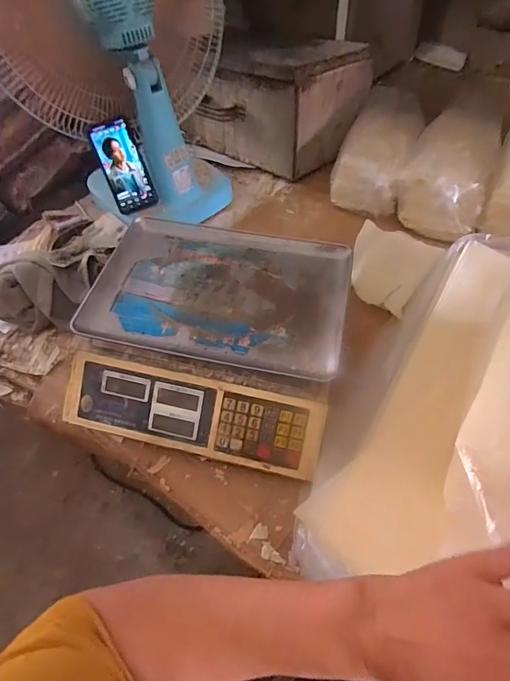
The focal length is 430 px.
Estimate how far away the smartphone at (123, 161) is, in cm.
78.1
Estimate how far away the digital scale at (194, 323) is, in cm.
59.4
